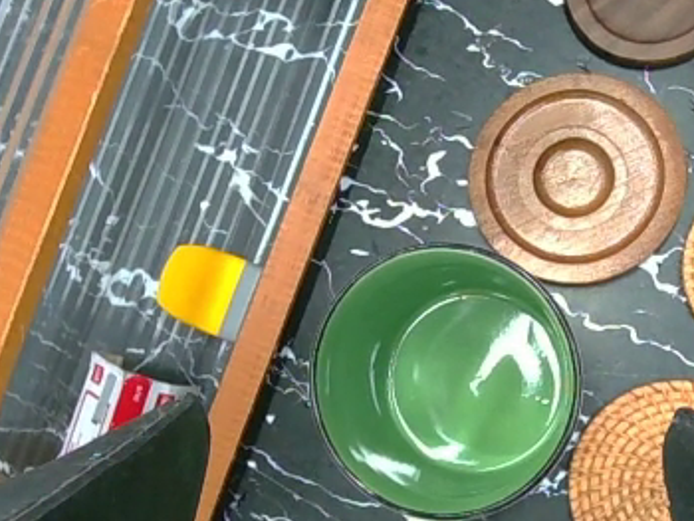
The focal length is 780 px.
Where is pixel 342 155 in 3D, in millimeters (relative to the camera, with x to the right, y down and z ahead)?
(-1, -54, 411)

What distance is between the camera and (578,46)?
1.337 ft

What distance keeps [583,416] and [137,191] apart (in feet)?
0.919

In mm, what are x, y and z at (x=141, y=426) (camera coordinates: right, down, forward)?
(-33, 27, 129)

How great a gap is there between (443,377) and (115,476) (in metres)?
0.284

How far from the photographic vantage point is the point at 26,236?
0.300 m

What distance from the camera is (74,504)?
0.100 m

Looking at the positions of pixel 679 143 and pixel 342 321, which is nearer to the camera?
pixel 342 321

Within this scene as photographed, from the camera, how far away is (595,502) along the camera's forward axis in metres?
0.364

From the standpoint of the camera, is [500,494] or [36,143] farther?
[36,143]

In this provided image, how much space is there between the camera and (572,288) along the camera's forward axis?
1.276 ft

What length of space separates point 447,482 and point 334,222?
162 mm

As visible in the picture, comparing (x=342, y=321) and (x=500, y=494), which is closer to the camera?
(x=500, y=494)

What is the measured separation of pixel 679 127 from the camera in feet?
1.266

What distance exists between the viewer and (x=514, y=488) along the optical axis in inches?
10.62

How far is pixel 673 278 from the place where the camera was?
0.375m

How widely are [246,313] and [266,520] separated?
0.112 m

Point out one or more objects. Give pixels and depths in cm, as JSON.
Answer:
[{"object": "woven coaster", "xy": [621, 482], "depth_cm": 36.2}, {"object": "green mug", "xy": [445, 381], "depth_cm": 38.3}]
